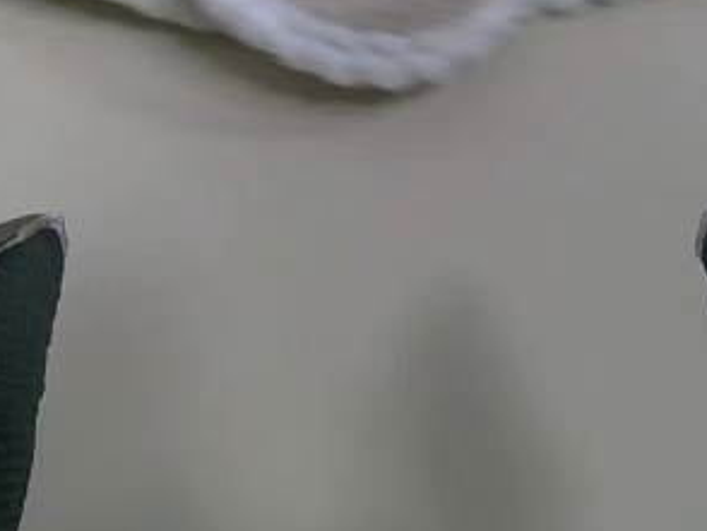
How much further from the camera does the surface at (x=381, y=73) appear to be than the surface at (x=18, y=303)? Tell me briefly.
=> About 0.079 m.
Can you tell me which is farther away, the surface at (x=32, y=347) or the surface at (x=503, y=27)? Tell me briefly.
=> The surface at (x=503, y=27) is further.
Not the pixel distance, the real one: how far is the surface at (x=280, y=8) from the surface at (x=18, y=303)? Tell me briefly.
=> I get 0.100 m.
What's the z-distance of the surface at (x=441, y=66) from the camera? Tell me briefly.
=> Depth: 0.168 m.
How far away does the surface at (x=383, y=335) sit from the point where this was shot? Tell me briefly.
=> That's 0.144 m.
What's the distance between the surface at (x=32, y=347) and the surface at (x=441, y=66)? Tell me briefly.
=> I'd say 0.100 m.
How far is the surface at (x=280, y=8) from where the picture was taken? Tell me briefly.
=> About 0.172 m from the camera.
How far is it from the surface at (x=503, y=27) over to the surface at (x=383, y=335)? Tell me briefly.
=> Roughly 0.065 m in a straight line.
